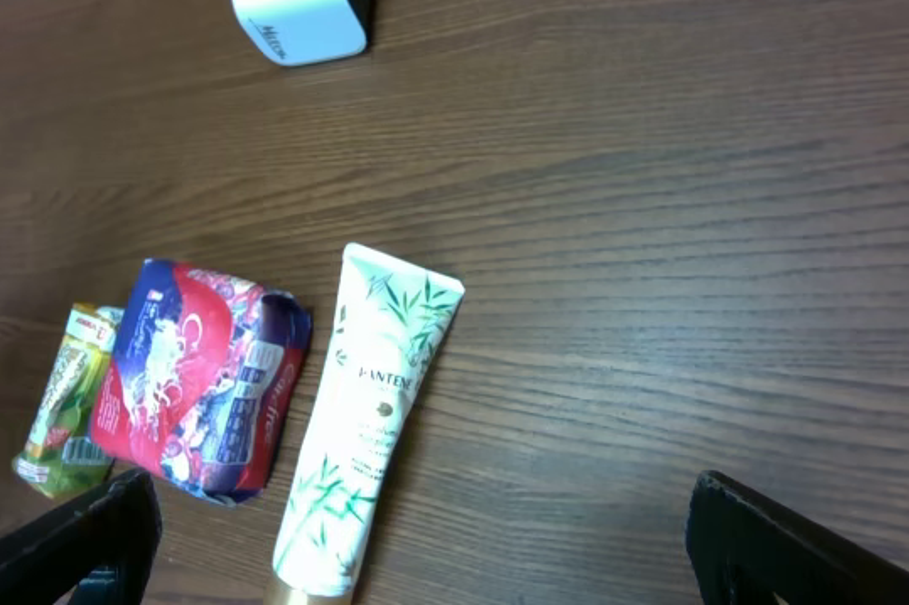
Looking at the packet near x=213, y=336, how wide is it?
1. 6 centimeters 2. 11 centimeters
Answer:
2
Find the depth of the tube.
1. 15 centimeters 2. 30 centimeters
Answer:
2
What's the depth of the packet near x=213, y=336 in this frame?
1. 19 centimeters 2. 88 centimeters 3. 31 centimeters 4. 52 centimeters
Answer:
3
